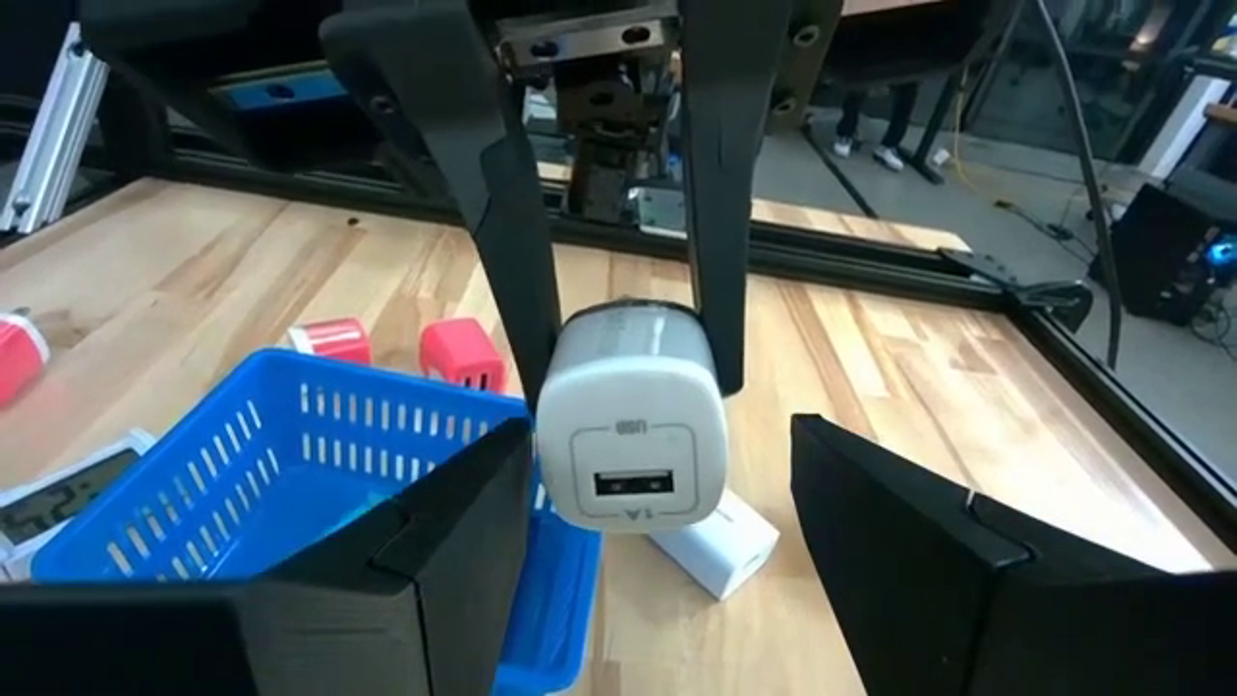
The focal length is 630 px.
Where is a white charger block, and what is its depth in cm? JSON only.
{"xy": [719, 548], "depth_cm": 25.7}
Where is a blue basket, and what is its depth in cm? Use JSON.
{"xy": [316, 434], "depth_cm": 27.1}
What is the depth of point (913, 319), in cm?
50.6
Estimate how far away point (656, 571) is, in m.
0.270
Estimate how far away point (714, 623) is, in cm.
25.3
